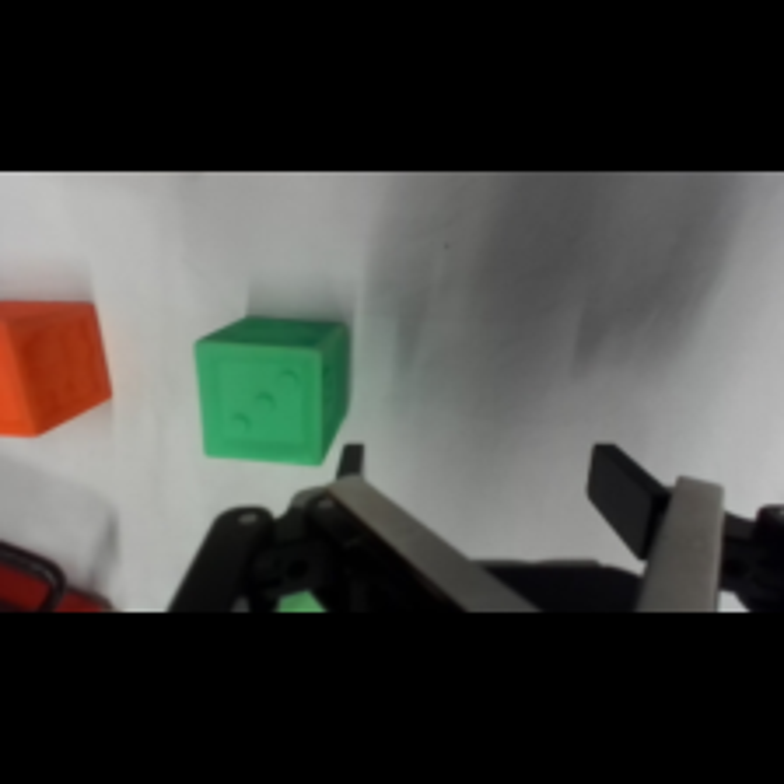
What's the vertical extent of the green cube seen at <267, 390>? 5.3 centimeters
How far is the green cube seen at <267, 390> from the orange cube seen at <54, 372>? 11.5 centimeters
